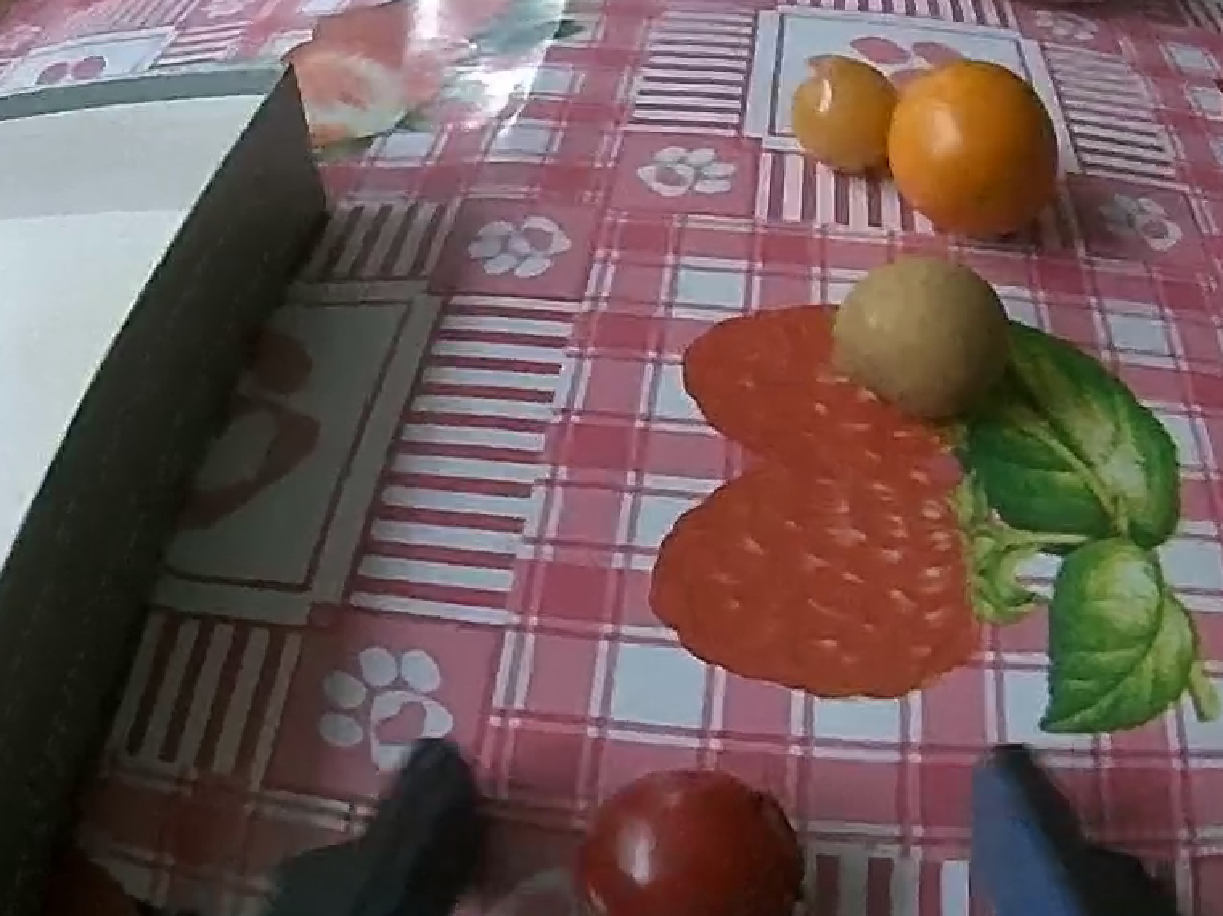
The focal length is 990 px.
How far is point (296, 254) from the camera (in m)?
0.179
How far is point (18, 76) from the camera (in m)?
0.240
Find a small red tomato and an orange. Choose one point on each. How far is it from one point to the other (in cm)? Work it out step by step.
Small red tomato: pixel (691, 866), depth ≈ 9.9 cm
Orange: pixel (976, 156), depth ≈ 16.5 cm
Gap in the image plane ≈ 11.1 cm
Depth gap = 16.5 - 9.9 = 6.6 cm
Straight-line distance = sqrt(gap in the image plane^2 + depth gap^2) = sqrt(11.1^2 + 6.6^2) = 12.9 cm
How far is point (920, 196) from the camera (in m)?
0.175
